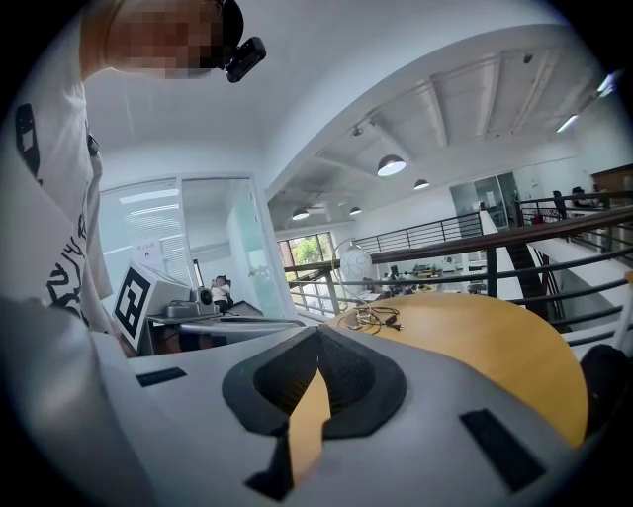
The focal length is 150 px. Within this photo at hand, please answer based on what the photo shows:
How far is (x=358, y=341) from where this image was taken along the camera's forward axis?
78 mm

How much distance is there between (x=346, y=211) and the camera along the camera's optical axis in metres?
5.629

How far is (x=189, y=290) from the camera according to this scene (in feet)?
0.434

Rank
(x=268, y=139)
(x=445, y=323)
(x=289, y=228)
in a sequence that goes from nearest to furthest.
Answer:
1. (x=445, y=323)
2. (x=268, y=139)
3. (x=289, y=228)

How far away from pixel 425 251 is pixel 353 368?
1.006 m

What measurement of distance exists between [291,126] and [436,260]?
19.826 ft

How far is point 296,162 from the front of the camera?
1545 mm

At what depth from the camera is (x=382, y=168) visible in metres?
2.256

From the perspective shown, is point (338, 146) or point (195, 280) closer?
point (195, 280)

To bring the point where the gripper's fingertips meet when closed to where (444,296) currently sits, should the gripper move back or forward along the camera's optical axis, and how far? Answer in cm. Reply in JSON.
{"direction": "forward", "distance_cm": 51.5}

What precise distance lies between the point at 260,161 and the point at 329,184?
10.348ft

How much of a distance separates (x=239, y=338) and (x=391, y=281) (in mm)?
1156

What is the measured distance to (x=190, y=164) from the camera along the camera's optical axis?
136.0 cm

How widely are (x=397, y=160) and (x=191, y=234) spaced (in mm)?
4269

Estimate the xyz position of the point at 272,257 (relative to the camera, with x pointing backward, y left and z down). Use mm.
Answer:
(-1936, 606, 70)

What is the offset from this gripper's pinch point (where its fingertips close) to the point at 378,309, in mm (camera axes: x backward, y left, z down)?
(-625, -325, 247)

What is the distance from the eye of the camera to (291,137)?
1437 mm

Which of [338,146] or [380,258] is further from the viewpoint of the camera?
[338,146]

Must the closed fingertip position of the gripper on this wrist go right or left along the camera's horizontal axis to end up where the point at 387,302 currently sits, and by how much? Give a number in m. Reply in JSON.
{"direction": "right", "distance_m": 0.403}

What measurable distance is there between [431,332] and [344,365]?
23.57 inches

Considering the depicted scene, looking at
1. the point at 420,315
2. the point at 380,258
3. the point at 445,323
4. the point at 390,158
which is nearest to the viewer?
the point at 445,323

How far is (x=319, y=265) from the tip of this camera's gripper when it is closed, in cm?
148.2

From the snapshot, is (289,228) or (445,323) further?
(289,228)

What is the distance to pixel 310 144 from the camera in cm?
128.3

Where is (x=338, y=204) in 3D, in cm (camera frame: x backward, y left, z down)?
(-542.8, -77.3, -180.8)

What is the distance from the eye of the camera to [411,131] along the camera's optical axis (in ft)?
9.680

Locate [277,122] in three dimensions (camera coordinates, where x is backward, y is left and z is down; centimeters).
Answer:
(-159.4, 54.5, -174.7)
